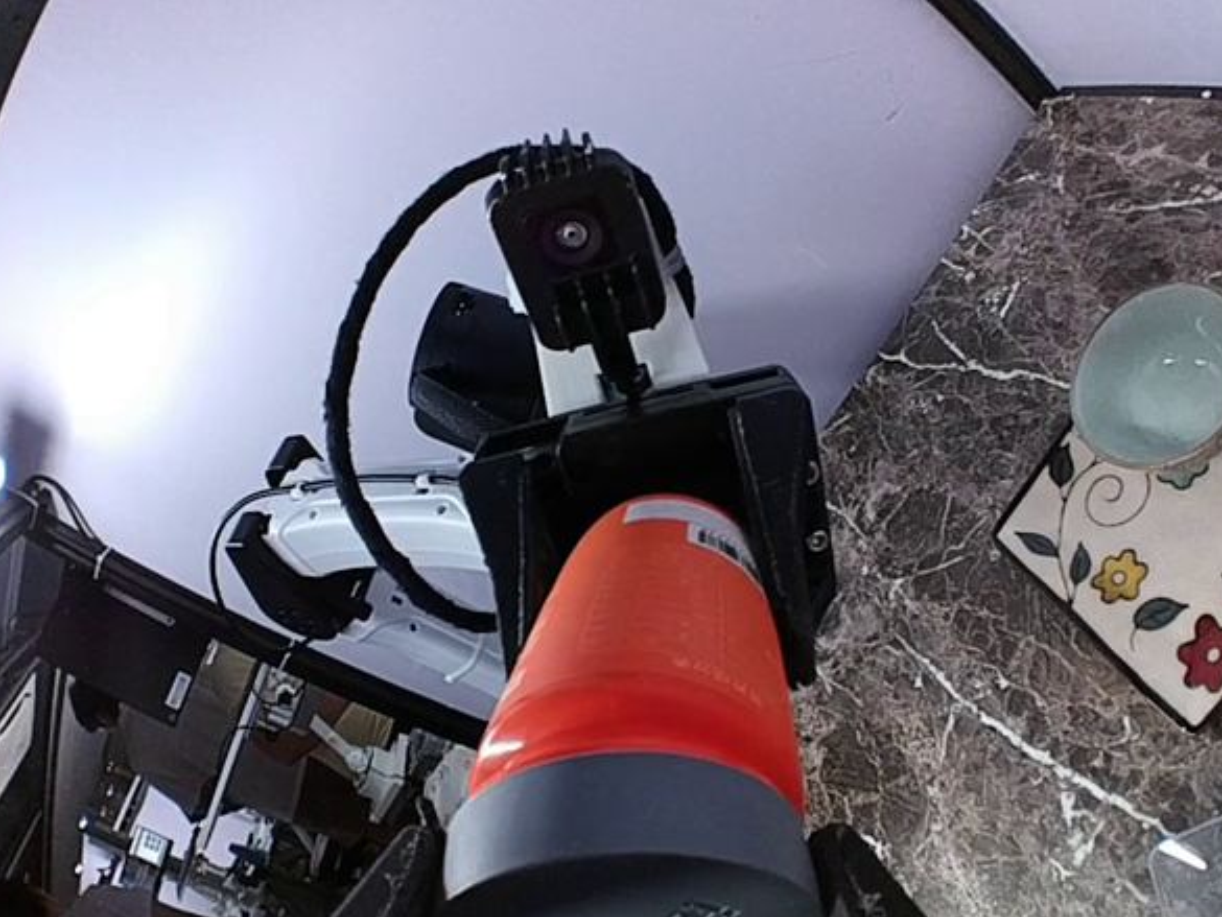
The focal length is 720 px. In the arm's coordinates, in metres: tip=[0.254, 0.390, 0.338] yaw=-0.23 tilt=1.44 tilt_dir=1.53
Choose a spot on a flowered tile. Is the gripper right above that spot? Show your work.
Flowered tile: pixel (1179, 567)
Going straight down, the gripper lands at: (626, 864)
Offset right in the image ≈ 0.075 m
Offset up in the image ≈ 0.180 m
Image right, in the arm's axes = (cos(yaw), sin(yaw)) = (cos(-0.23), sin(-0.23)) = (0.974, -0.228)
Image up, in the arm's axes = (-sin(yaw), cos(yaw)) = (0.228, 0.974)
Move = offset right × image right + offset up × image up = 0.075 × (0.974, -0.228) + 0.180 × (0.228, 0.974) = (0.114, 0.158) m
Goal = tip + move = (0.254, 0.390) + (0.114, 0.158) = (0.368, 0.548) m
Distance to move = √(0.114² + 0.158²) = 0.195 m
Lined up (within 0.02 m)? 0.195 ≥ 0.02, so no
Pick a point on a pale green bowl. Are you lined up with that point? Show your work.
Pale green bowl: pixel (1166, 372)
Going straight down, the gripper lands at: (626, 864)
Offset right in the image ≈ 0.141 m
Offset up in the image ≈ 0.264 m
Image right, in the arm's axes = (cos(yaw), sin(yaw)) = (cos(-0.23), sin(-0.23)) = (0.974, -0.228)
Image up, in the arm's axes = (-sin(yaw), cos(yaw)) = (0.228, 0.974)
Move = offset right × image right + offset up × image up = 0.141 × (0.974, -0.228) + 0.264 × (0.228, 0.974) = (0.198, 0.225) m
Goal = tip + move = (0.254, 0.390) + (0.198, 0.225) = (0.452, 0.615) m
Distance to move = √(0.198² + 0.225²) = 0.300 m
Lined up (within 0.02 m)? 0.300 ≥ 0.02, so no
